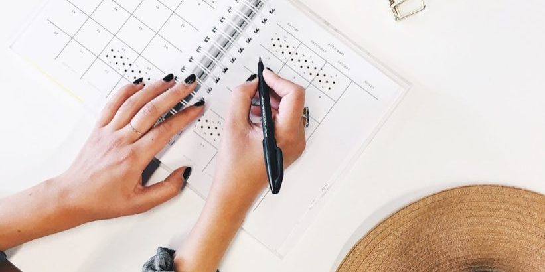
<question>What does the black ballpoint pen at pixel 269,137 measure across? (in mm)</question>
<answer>About 10 mm across.</answer>
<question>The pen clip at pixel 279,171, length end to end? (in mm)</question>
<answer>Maybe 45 mm.</answer>
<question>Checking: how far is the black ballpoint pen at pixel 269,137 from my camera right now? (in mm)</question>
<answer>Close to 771 mm.</answer>
